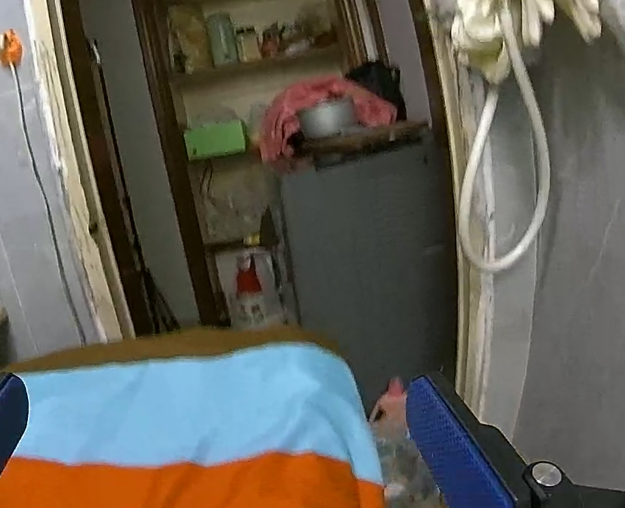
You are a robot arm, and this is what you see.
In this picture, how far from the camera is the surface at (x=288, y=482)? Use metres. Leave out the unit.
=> 0.32
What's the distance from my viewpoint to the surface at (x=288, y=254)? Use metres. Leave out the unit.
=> 1.20
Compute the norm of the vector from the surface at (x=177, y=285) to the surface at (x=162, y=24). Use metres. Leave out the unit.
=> 1.24
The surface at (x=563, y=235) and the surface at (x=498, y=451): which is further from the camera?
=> surface at (x=563, y=235)
